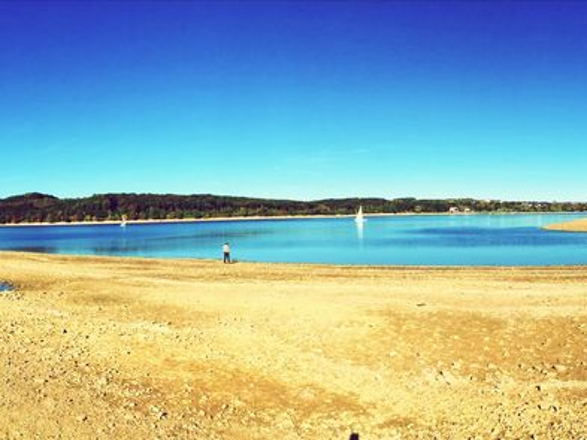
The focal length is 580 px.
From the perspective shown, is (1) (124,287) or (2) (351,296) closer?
(2) (351,296)

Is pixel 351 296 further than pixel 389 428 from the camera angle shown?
Yes

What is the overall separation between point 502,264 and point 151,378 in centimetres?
3523

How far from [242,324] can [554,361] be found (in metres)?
9.43

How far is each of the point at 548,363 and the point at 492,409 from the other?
130 inches

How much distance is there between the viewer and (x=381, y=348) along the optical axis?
15.9m

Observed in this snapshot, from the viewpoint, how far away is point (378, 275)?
34.6 m

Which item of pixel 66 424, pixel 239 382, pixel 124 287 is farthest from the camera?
pixel 124 287

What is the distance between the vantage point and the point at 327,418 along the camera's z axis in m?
11.7

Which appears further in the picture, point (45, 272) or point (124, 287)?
point (45, 272)

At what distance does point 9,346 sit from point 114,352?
3023mm

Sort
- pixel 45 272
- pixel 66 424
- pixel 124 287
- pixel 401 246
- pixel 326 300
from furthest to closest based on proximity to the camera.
pixel 401 246
pixel 45 272
pixel 124 287
pixel 326 300
pixel 66 424

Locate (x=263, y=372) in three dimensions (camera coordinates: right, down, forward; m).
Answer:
(-0.72, 3.73, 14.24)

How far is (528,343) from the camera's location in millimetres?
15709

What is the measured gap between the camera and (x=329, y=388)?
1320 cm

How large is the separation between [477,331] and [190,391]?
880 centimetres

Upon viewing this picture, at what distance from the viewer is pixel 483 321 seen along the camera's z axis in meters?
18.4

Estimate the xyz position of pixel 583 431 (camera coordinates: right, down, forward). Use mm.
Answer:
(5347, 3919, 10395)

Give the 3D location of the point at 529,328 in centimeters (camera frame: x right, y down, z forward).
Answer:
(717, 332, 1722)

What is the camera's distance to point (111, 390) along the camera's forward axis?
511 inches

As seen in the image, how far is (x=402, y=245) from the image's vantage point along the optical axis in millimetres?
73532

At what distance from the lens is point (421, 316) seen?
19271 millimetres

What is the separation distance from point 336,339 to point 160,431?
6.94 metres
